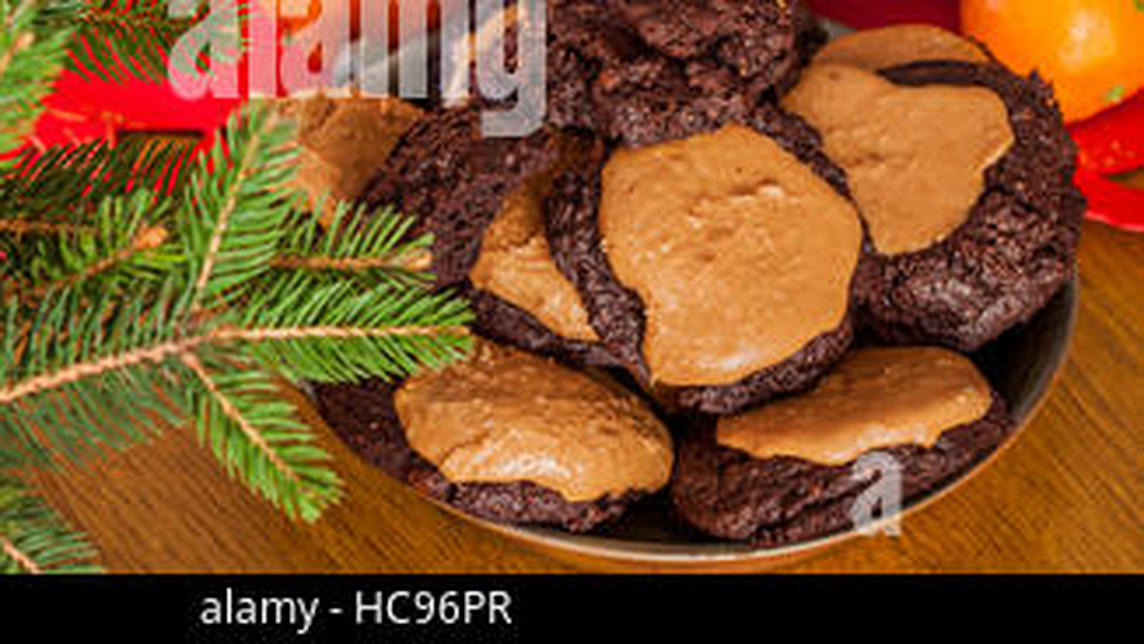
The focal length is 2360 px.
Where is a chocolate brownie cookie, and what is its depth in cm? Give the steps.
Pixel: (509, 439)
Opposite edges: (320, 411), (669, 463)
Size in pixels = sqrt((669 - 320)^2 + (463 - 411)^2) = 353 px
Actual size ≈ 7.4 cm
Distance = focal length * actual size / size in pixels = 2360 * 7.4 / 353 = 49.5 cm
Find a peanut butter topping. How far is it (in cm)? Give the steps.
Pixel: (865, 407)
Opposite edges: (718, 442), (984, 379)
Size in pixels = sqrt((984 - 718)^2 + (442 - 379)^2) = 273 px
Actual size ≈ 5.7 cm
Distance = focal length * actual size / size in pixels = 2360 * 5.7 / 273 = 49.3 cm
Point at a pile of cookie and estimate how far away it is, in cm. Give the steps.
Pixel: (711, 260)
Opposite edges: (320, 393), (1082, 204)
Size in pixels = sqrt((1082 - 320)^2 + (393 - 204)^2) = 785 px
Actual size ≈ 16.9 cm
Distance = focal length * actual size / size in pixels = 2360 * 16.9 / 785 = 50.8 cm
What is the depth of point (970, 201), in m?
0.526
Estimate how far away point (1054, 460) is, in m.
0.544
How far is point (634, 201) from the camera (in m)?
0.503
